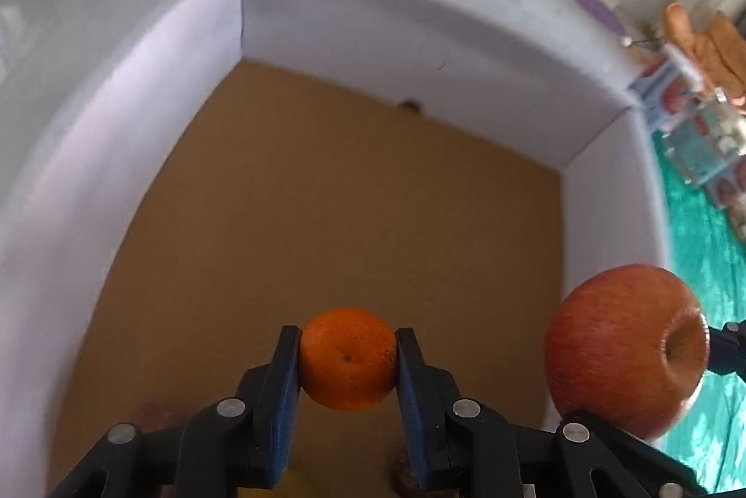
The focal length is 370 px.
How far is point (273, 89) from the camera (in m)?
0.254
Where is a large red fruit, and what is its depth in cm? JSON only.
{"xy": [626, 342], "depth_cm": 7.2}
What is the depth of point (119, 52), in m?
0.137
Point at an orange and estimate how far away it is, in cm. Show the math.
Position in the image: (347, 348)
Edges: (348, 308), (348, 410)
Size in the image = 410 - 308 = 102 px
Physical size ≈ 3.2 cm
Depth = focal length · physical size / size in the image = 370 · 3.2 / 102 = 11.6 cm
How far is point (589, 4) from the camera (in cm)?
158.4
